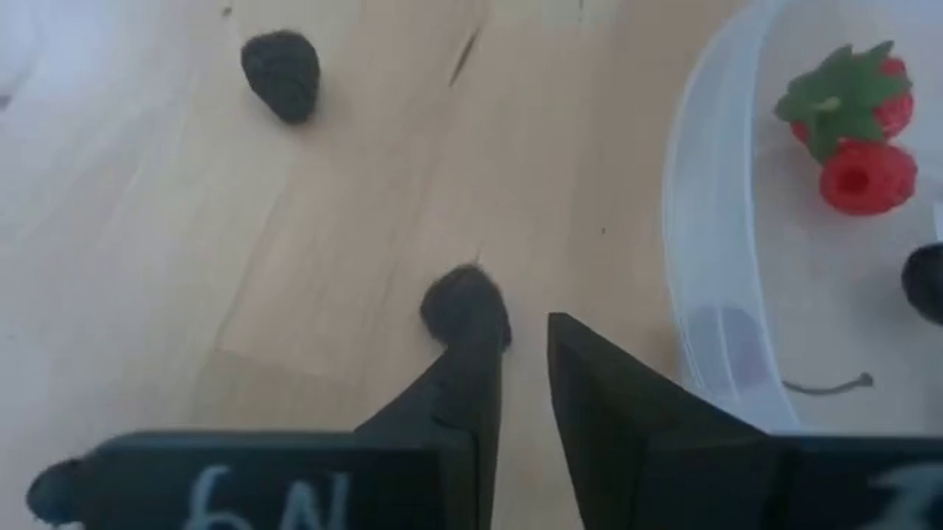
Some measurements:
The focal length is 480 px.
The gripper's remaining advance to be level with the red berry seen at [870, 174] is 5.2cm.
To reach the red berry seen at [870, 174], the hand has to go right.
